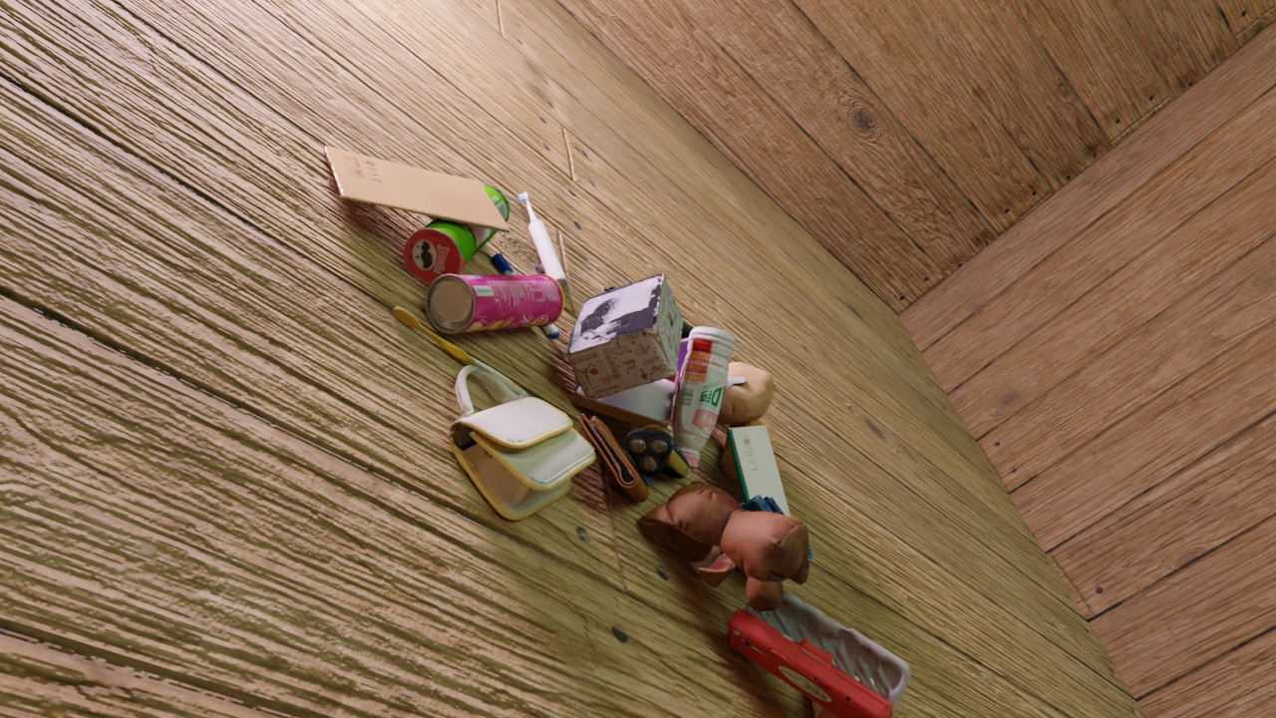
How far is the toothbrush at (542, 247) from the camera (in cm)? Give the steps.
Edges: (526, 191), (563, 289)
Real span across the line of sight ≈ 16.3 cm
Span in the image = √((563 - 526)² + (289 - 191)²) = 105 px
Focal length ≈ 910 px
Distance from the camera = focal length × real span / span in the image = 910 × 16.3 / 105 = 141.3 cm
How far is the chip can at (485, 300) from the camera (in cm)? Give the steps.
Edges: (425, 304), (564, 304)
Real span across the line of sight ≈ 17.2 cm
Span in the image = 564 - 425 = 139 px
Distance from the camera = focal length × real span / span in the image = 910 × 17.2 / 139 = 112.6 cm
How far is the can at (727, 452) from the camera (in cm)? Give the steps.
Edges: (760, 418), (729, 480)
Real span across the line of sight ≈ 11.0 cm
Span in the image = √((760 - 729)² + (480 - 418)²) = 69 px
Distance from the camera = focal length × real span / span in the image = 910 × 11.0 / 69 = 145.1 cm
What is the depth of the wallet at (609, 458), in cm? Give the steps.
Edges: (581, 413), (641, 502)
Real span across the line of sight ≈ 12.9 cm
Span in the image = √((641 - 581)² + (502 - 413)²) = 107 px
Distance from the camera = focal length × real span / span in the image = 910 × 12.9 / 107 = 109.7 cm
